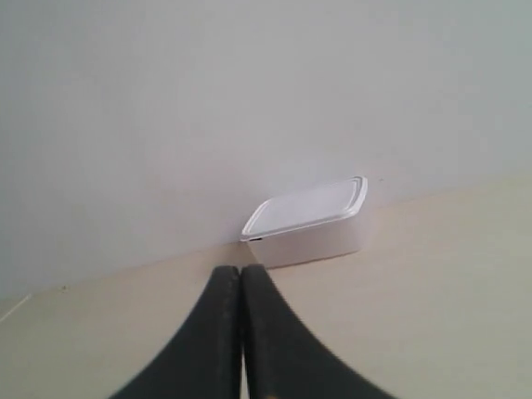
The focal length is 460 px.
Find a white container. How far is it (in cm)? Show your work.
Pixel: (320, 222)
Edges: (247, 242), (366, 211)
Size in pixels = √((366 - 247)² + (242 - 211)²) = 123 px
True size ≈ 17.9 cm
Distance = focal length · true size / size in pixels = 460 · 17.9 / 123 = 66.9 cm
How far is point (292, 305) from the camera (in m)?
0.577
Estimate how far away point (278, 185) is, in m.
0.770
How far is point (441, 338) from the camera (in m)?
0.422
